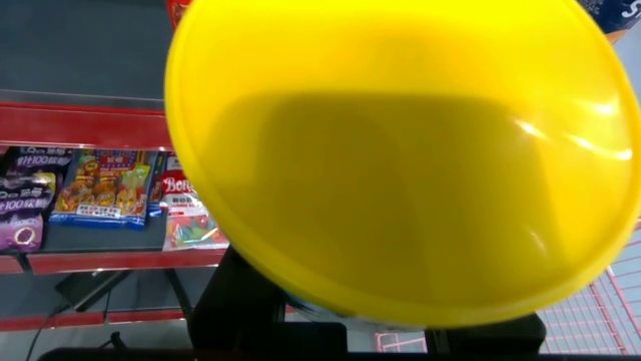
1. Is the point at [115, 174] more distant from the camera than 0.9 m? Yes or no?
no
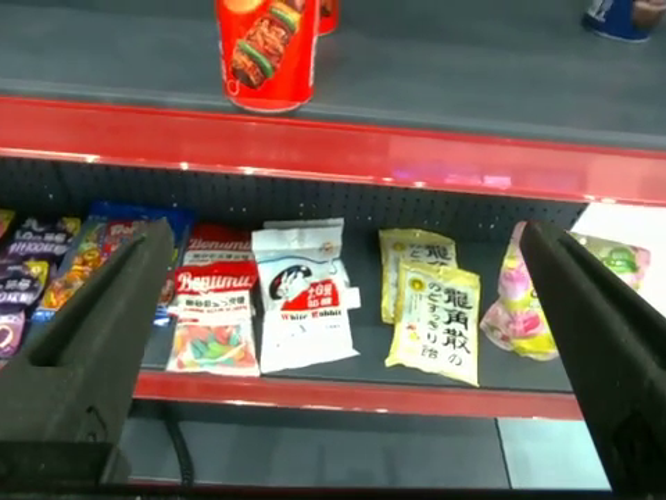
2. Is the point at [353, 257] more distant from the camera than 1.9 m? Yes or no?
no
